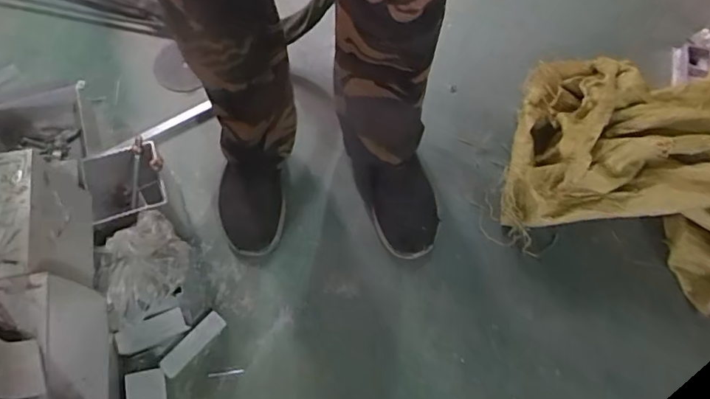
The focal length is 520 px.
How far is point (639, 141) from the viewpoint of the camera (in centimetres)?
73.4

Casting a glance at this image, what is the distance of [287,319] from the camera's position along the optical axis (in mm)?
819

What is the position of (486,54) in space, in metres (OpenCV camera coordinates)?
(0.262, -0.288, 1.033)

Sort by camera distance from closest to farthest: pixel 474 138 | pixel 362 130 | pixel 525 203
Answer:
pixel 362 130
pixel 525 203
pixel 474 138

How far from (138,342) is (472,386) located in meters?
0.521

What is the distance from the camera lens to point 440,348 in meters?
0.828

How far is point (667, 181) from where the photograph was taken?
0.757 metres

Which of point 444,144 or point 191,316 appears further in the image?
point 444,144

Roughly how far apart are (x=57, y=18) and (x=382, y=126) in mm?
697

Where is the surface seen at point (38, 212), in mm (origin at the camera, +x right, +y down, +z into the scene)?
(-338, 13, 554)

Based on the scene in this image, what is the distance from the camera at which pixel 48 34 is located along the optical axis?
99.3 cm

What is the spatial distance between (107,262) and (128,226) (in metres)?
0.068

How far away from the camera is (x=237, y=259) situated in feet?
2.774

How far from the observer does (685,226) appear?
885 mm

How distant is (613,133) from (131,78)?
82.8cm

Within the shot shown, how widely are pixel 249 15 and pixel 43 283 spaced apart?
1.214ft

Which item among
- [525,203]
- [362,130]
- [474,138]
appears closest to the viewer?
[362,130]

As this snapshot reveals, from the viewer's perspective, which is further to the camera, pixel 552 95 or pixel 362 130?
pixel 552 95

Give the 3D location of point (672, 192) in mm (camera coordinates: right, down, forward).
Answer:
(443, -9, 724)

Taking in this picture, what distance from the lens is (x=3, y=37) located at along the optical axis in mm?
992

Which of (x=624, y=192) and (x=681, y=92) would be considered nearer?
(x=624, y=192)

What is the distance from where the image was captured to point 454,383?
81.4cm

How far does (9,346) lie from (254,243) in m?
0.391
